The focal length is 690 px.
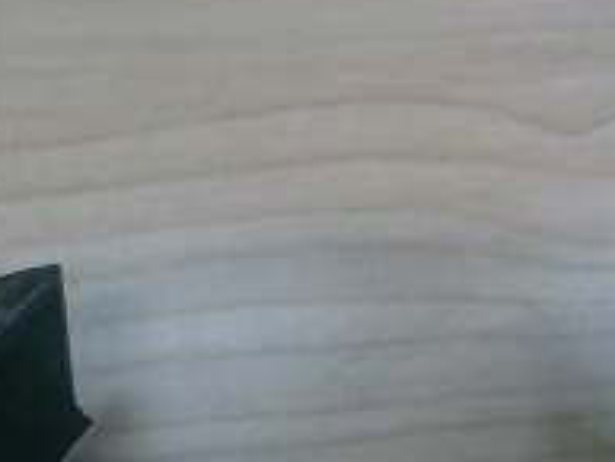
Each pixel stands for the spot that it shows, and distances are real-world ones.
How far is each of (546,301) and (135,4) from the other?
0.11 m

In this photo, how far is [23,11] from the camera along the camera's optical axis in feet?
0.54

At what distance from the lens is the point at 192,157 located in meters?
0.14

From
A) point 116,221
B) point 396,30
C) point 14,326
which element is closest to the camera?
point 14,326

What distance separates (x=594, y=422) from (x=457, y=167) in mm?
56

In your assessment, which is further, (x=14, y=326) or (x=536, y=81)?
(x=536, y=81)

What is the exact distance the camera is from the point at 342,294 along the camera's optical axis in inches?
4.97

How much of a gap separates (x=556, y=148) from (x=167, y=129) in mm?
80

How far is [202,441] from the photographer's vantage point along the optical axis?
0.11 metres

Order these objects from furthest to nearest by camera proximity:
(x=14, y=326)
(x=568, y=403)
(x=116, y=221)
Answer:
1. (x=116, y=221)
2. (x=568, y=403)
3. (x=14, y=326)

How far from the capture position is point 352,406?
115mm

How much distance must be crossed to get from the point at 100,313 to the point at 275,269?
0.108 feet

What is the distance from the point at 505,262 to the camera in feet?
0.42

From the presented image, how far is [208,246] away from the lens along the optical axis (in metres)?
0.13

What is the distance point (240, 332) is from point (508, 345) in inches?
1.86

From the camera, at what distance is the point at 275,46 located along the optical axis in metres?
0.16

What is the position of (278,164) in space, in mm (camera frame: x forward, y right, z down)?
(142, -6, -13)

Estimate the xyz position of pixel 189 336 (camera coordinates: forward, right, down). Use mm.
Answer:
(122, -21, 19)

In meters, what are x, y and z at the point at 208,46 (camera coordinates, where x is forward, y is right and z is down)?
(0.158, -0.022, -0.041)

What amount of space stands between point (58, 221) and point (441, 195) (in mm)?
75

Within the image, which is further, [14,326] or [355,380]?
[355,380]

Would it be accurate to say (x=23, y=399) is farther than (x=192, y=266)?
No

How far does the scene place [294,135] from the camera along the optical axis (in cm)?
14.6
